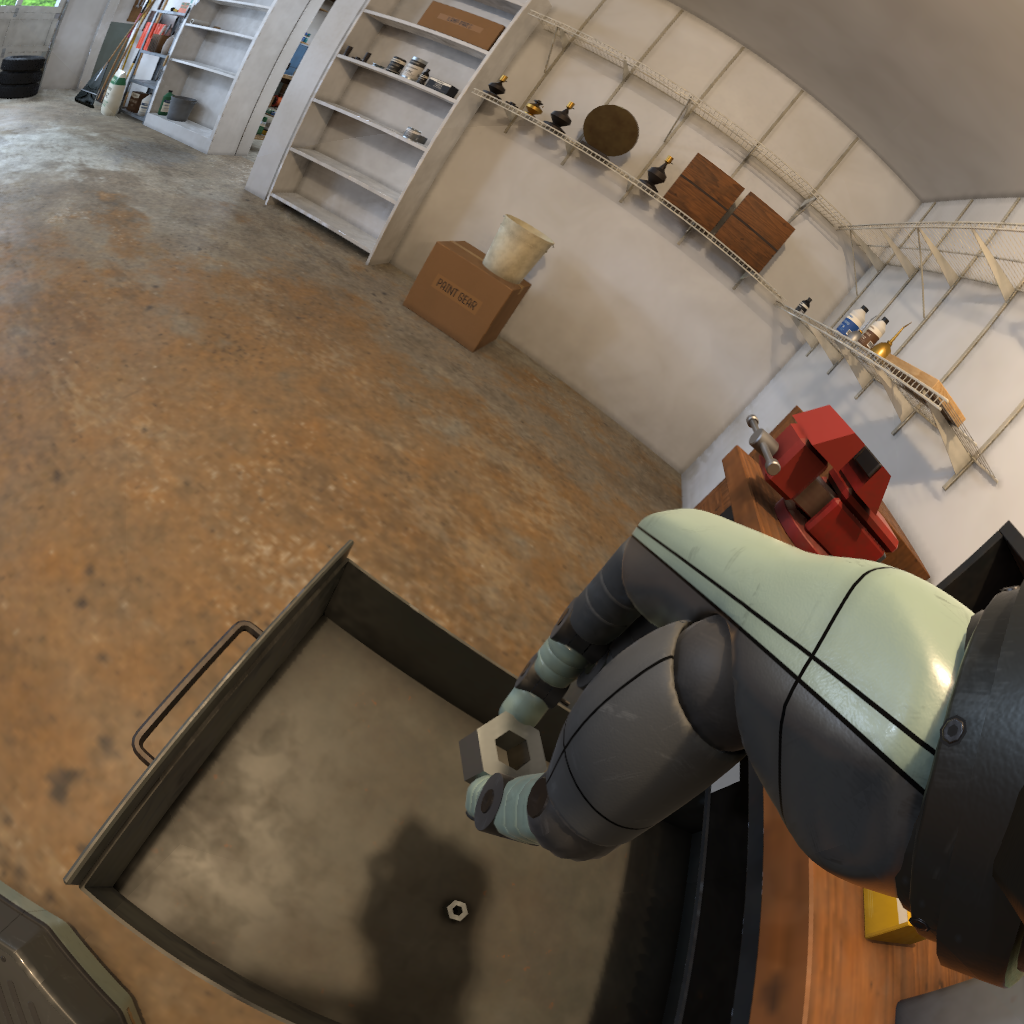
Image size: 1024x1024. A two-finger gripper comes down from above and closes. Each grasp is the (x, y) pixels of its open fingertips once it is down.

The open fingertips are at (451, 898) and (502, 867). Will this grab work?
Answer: No

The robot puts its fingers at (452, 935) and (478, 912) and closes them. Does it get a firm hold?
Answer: No

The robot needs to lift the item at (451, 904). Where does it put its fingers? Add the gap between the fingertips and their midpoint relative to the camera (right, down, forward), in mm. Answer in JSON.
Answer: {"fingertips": [[452, 888], [453, 932]], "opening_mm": 44, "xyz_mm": [-52, 351, 331]}

